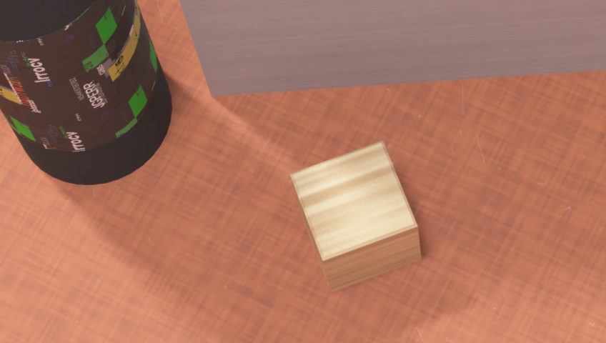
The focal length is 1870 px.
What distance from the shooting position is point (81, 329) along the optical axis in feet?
2.813

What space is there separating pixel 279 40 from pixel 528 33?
0.370ft

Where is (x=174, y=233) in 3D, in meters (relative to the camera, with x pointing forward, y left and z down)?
(0.872, 0.060, 0.029)

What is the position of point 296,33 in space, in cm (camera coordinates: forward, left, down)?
(84.0, 0.3, -6.2)

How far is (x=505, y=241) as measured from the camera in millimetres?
854

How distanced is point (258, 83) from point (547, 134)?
138 millimetres

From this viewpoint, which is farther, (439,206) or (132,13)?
(439,206)

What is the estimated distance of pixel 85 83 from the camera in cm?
79.4

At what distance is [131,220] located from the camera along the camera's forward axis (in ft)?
2.875

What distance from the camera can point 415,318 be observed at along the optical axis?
2.769ft

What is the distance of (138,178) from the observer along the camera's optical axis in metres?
0.884

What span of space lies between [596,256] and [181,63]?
0.724 ft

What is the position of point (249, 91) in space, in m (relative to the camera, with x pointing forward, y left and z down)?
(0.894, 0.025, -0.038)

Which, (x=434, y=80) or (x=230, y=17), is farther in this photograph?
(x=434, y=80)

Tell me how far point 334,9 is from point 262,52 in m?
0.051

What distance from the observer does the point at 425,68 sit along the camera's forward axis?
877 millimetres

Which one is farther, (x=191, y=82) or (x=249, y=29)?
(x=191, y=82)

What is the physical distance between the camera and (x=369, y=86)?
89.1 cm

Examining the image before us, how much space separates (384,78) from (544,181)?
3.57 inches

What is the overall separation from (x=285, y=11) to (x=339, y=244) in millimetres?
105

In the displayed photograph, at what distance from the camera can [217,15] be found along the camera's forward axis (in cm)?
82.2
